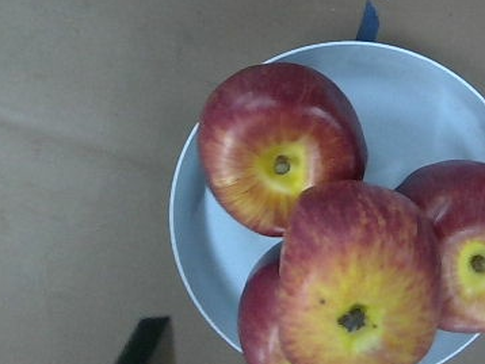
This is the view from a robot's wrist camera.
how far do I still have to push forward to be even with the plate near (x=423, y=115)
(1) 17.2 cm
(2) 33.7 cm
(1) 17.2 cm
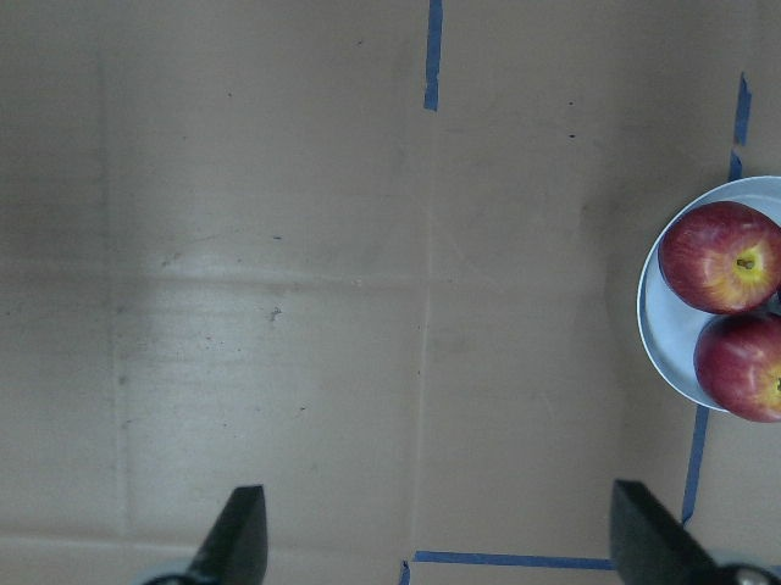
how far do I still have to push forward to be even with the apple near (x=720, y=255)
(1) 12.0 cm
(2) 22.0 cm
(2) 22.0 cm
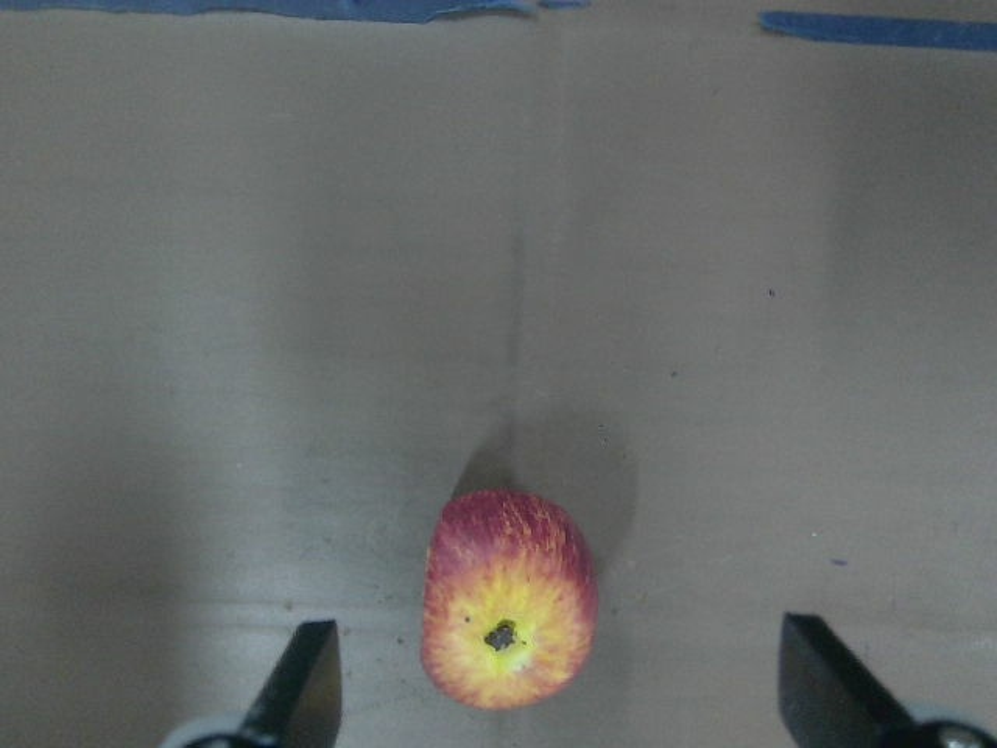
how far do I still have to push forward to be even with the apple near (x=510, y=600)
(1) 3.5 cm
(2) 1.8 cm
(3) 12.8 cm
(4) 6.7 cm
(4) 6.7 cm
